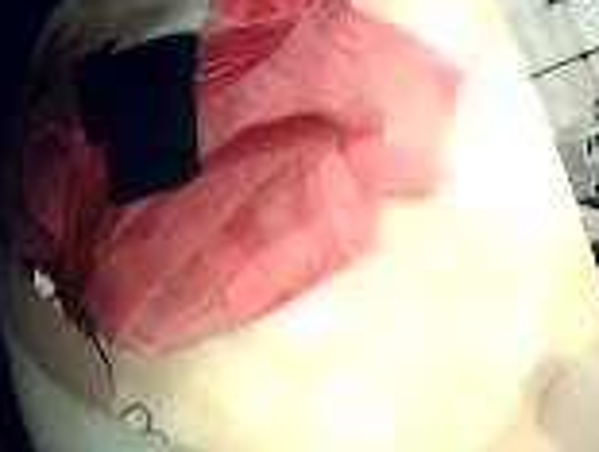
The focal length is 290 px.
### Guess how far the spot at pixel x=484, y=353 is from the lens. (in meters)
0.273 meters.

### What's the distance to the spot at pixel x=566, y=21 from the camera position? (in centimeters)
89.3 centimeters.

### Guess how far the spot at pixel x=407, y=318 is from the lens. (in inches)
10.8 inches.

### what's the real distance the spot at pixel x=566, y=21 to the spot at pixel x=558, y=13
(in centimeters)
6.4 centimeters.

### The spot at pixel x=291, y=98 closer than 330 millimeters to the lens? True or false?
True.

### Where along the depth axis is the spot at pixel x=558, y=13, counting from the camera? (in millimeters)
895 millimeters.

